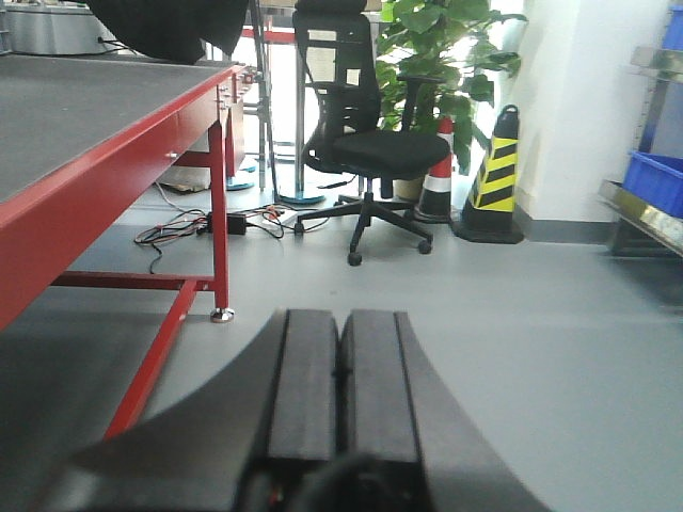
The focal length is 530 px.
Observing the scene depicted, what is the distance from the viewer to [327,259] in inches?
88.29

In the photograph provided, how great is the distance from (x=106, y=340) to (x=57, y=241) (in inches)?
44.46

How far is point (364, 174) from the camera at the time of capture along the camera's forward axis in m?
2.175

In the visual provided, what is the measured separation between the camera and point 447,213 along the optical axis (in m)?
2.687

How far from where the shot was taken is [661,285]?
2111mm

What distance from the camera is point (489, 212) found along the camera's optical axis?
251.6 cm

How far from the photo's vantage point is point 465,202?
8.693 ft

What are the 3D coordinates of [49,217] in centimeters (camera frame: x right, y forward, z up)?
(-31.2, 59.1, 1.5)

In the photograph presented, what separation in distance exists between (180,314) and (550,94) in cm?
185.4

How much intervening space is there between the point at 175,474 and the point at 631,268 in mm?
2546

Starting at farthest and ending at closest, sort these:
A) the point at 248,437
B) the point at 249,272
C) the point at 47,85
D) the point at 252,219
the point at 252,219, the point at 249,272, the point at 47,85, the point at 248,437

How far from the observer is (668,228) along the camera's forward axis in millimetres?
1881

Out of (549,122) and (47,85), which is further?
(549,122)

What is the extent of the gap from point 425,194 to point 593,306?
100.0 cm

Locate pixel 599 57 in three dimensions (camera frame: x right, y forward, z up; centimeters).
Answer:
(111.8, 220.2, 72.2)

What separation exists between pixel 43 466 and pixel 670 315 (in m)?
2.010

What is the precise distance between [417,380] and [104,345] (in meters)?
1.697

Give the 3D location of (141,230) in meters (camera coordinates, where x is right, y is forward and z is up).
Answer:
(-0.869, 2.440, 0.000)

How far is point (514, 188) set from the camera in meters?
2.673

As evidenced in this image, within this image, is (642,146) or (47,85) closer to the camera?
(47,85)

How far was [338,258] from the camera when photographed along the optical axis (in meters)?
2.256

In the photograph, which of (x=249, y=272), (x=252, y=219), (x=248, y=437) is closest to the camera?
(x=248, y=437)

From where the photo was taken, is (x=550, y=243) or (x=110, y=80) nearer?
(x=110, y=80)
